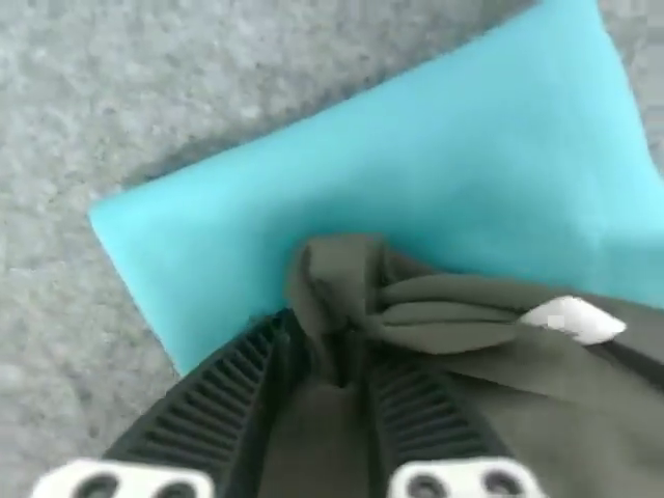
Prompt: I want to know how far pixel (118, 39) is from the camera. Reply in plain English.
Response: Somewhere near 11.1 centimetres.

Prompt: What distance is pixel (101, 330) from the camera at? Reply in plain English.
Response: Roughly 12.7 centimetres.

Prompt: pixel (581, 274) further from lens than pixel (181, 439)
Reply YES or NO.
Response: YES.

Prompt: Find the distance between pixel (253, 141) and the camera. Reply in plain English.
Response: Looks like 11.3 centimetres.

Prompt: Depth reading at pixel (581, 161)? Reply in plain English.
Response: 11.8 centimetres or so.

